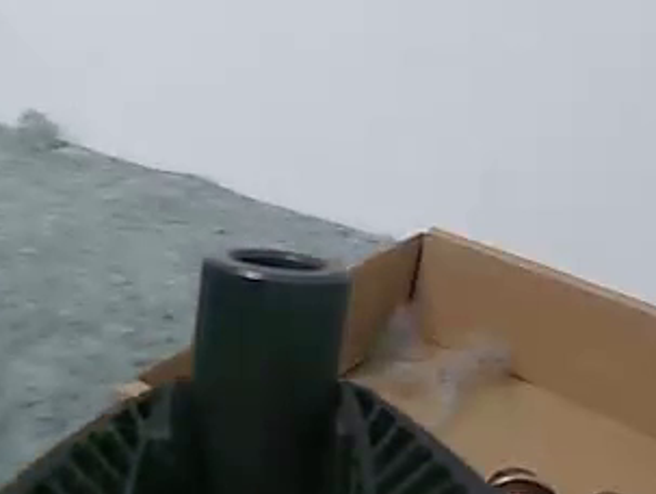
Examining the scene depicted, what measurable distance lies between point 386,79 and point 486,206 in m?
0.089

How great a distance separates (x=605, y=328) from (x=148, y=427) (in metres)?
0.350

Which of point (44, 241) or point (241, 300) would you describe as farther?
point (44, 241)

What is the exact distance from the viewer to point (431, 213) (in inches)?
21.62

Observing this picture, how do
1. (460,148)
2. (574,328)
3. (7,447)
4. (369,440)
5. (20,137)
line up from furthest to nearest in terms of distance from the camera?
(20,137) → (460,148) → (574,328) → (7,447) → (369,440)

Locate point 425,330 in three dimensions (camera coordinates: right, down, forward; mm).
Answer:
(48, 41, 485)

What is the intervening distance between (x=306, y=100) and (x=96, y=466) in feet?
1.517

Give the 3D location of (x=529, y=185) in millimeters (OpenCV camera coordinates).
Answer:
(107, -33, 519)

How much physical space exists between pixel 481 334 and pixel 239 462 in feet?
1.174

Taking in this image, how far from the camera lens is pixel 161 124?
1.976 feet

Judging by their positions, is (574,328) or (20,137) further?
(20,137)

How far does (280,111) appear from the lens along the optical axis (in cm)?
56.5

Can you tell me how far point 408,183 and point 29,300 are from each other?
0.713ft

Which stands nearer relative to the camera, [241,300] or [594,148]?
[241,300]

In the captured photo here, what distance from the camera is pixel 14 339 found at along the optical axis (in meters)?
0.410

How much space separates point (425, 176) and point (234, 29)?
0.140 m

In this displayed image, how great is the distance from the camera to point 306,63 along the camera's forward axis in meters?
0.549

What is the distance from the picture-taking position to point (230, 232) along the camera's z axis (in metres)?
0.548

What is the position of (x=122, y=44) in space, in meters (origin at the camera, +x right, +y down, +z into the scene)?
(-0.127, -0.125, 0.595)

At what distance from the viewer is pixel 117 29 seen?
59.3cm

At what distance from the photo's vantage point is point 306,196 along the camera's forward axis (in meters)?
0.578

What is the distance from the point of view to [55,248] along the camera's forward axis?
499 millimetres

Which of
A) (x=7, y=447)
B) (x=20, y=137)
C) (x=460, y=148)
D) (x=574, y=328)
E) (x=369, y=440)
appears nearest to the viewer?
(x=369, y=440)
